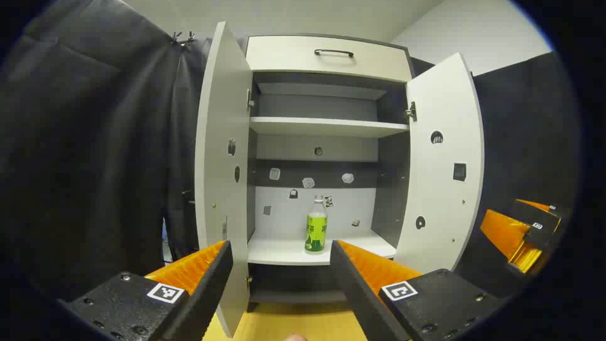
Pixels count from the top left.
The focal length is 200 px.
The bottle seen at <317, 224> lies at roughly 56 centimetres from the camera.
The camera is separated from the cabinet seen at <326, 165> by 78 centimetres.
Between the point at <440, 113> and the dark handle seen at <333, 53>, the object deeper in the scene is the dark handle seen at <333, 53>.
